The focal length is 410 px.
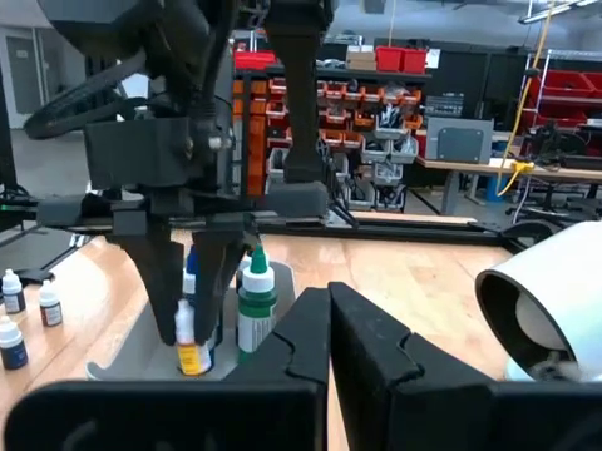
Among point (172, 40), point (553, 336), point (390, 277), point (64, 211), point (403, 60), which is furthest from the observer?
point (403, 60)

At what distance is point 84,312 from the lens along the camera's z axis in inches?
17.60

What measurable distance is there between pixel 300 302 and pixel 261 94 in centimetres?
247.4

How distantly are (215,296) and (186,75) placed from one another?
0.433 feet

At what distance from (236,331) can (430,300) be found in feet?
0.912

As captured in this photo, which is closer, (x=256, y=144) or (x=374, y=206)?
(x=374, y=206)

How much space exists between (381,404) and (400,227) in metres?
0.731

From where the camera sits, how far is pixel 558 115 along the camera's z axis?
3.713 metres

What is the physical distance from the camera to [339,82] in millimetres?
2168

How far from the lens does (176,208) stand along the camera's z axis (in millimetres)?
233

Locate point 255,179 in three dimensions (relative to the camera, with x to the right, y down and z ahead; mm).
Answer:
(-292, -289, 2567)

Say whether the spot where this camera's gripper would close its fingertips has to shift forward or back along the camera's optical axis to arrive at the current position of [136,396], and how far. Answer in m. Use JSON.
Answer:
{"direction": "back", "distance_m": 0.074}

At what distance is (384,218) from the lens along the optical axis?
2.673 ft

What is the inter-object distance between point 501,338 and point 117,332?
0.373 metres

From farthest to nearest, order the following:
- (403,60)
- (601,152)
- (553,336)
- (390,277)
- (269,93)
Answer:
(601,152) → (269,93) → (403,60) → (390,277) → (553,336)

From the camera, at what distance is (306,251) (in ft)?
2.197

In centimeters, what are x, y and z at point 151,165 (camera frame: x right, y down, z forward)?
(-7.1, -2.8, 19.1)

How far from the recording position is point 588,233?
1.057 ft

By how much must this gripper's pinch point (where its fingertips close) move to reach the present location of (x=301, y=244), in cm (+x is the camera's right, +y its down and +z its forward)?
(-0.7, 1.4, 58.4)

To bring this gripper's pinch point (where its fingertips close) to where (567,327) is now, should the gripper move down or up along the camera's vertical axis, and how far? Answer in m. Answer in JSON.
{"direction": "down", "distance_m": 0.051}

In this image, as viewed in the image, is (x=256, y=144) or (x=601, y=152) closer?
(x=256, y=144)

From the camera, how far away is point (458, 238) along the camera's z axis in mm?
749

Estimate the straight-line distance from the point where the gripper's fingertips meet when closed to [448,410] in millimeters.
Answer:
67

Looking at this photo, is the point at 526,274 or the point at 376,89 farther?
the point at 376,89

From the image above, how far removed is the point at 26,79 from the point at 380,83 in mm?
3689

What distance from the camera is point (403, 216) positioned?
0.855 meters

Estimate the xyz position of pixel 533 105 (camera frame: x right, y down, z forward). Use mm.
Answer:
(2070, -1068, 3681)
